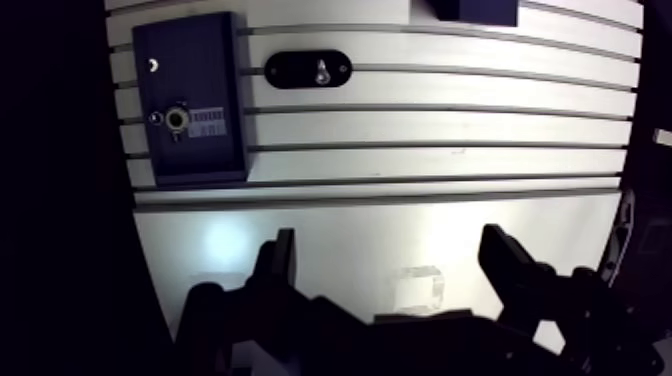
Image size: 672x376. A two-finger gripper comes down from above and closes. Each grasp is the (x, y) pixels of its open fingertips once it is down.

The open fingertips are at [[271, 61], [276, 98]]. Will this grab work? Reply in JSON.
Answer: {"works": false, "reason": "slips"}

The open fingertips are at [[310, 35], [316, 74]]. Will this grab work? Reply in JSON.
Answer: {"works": false, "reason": "finger_hits_object"}

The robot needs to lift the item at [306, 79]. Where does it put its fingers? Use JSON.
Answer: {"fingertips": [[316, 53], [323, 91]]}

